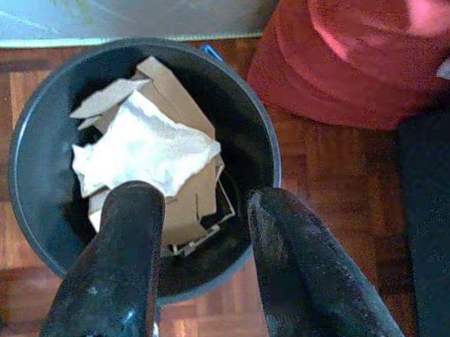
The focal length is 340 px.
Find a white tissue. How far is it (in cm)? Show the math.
Location: (152, 149)
Endpoints: (108, 126), (175, 194)
Apparent size = sqrt((175 - 108)^2 + (194 - 126)^2) = 95 px
Real size: about 14.3 cm
Distance = focal length * real size / apparent size = 340 * 14.3 / 95 = 51.2 cm
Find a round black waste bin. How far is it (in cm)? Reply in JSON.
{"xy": [50, 206], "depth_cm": 43.9}
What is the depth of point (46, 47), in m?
0.67
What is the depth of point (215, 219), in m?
0.51
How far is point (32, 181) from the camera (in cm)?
40.0
